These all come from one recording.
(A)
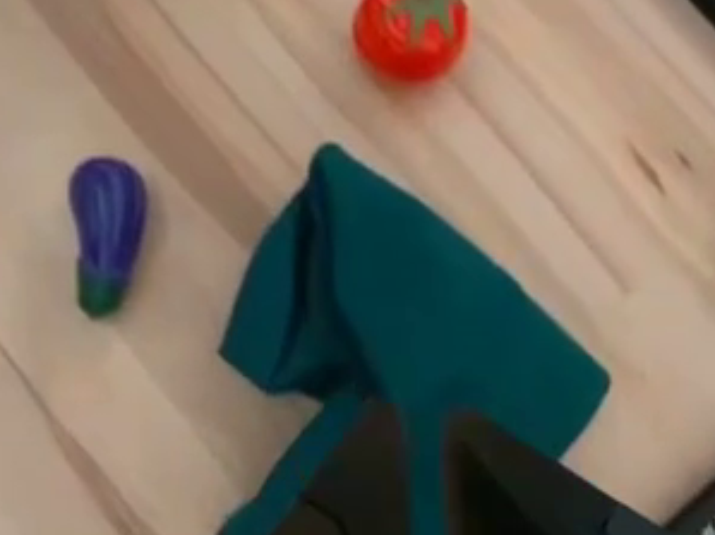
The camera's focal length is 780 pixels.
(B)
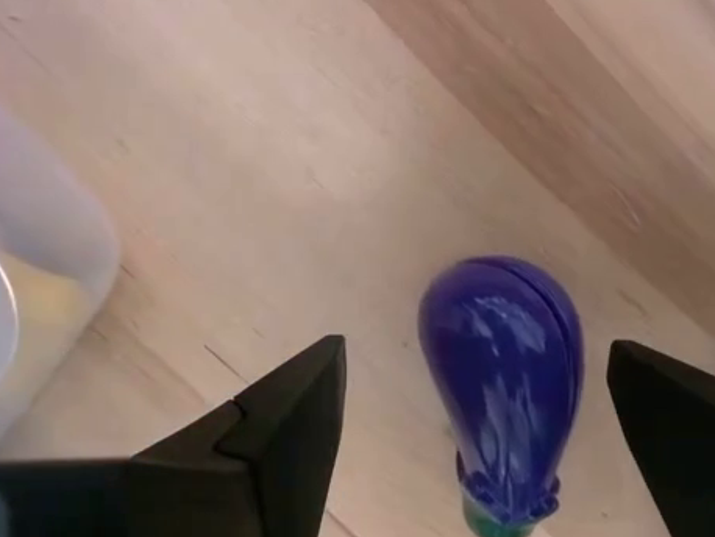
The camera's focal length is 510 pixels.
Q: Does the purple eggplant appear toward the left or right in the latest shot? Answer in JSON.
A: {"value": "right"}
